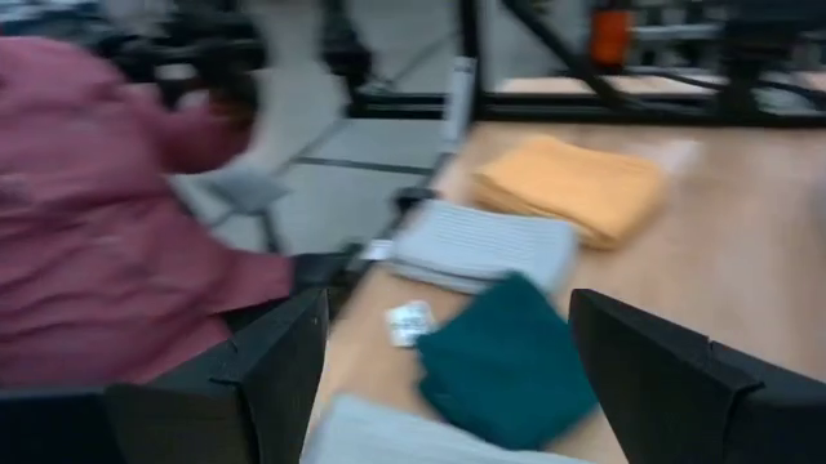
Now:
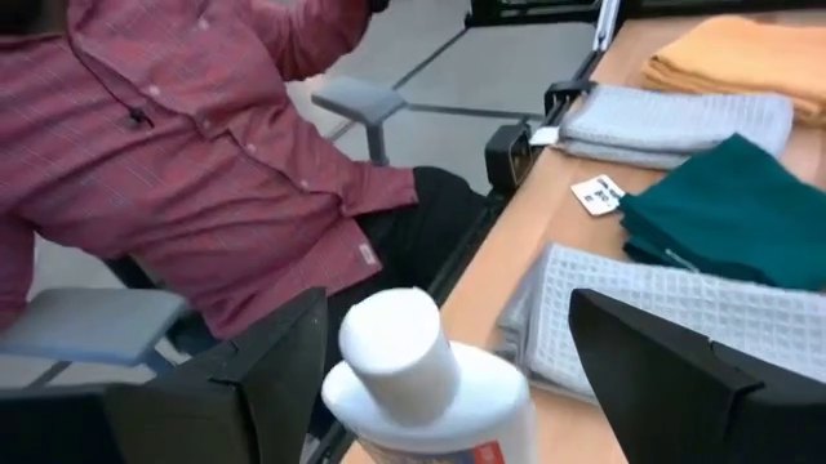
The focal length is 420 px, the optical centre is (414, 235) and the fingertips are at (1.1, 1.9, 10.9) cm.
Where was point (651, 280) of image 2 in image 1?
[415, 438]
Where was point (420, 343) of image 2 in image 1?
out of view
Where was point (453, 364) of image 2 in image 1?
out of view
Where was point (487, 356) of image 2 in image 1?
out of view
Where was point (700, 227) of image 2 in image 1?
[474, 373]
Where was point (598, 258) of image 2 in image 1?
[378, 411]
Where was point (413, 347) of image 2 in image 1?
out of view
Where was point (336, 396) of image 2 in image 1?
out of view
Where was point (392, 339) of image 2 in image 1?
out of view
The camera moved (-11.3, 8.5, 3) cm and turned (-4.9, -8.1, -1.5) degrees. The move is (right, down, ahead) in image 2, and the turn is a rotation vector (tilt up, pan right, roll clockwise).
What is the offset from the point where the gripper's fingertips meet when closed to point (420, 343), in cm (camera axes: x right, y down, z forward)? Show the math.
Same point in image 1: out of view, so can't triangulate
Depth by eye ≈ 9.9 cm
Right of the camera = (x - centre x) · depth / focal length = (420 - 414) · 9.9 / 420 = 0.1 cm
Down from the camera = (y - centre y) · depth / focal length = (343 - 235) · 9.9 / 420 = 2.5 cm
From the fingertips = (right, down, depth) - fingertips = (0.1, 2.5, 9.9) - (1.1, 1.9, 10.9) = (-1.0, 0.6, -1.0) cm
Between the fingers? yes
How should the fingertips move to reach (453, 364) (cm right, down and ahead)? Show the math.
Same point in image 1: out of view, so can't triangulate
Depth by eye ≈ 11.1 cm
Right of the camera = (x - centre x) · depth / focal length = (453 - 414) · 11.1 / 420 = 1.0 cm
Down from the camera = (y - centre y) · depth / focal length = (364 - 235) · 11.1 / 420 = 3.4 cm
From the fingertips = (right, down, depth) - fingertips = (1.0, 3.4, 11.1) - (1.1, 1.9, 10.9) = (-0.1, 1.5, 0.2) cm
Between the fingers? maybe
